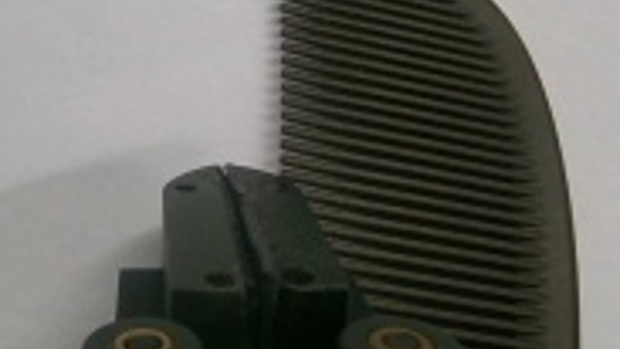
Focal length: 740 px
**Question:** The comb located at <448, 133>: more than 3 inches from the lens or not? Answer in JSON.
**Answer:** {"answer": true}

**Question:** Depth estimate for point <235, 164>, please. (Unit: inches) Answer in JSON.
**Answer:** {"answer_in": 4}

**Question:** Which object lies further away from the lens, point <611, 204> or point <492, 269>? Answer in JSON.
**Answer:** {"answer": "point <611, 204>"}

**Question:** Depth to point <18, 252>, please. (Unit: inches) Answer in JSON.
**Answer:** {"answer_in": 4}

**Question:** Point <374, 188> — depth (inches)? Answer in JSON.
**Answer:** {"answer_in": 5}

**Question:** Give me the depth of point <113, 167>. (Unit: inches) Answer in JSON.
**Answer:** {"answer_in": 4}

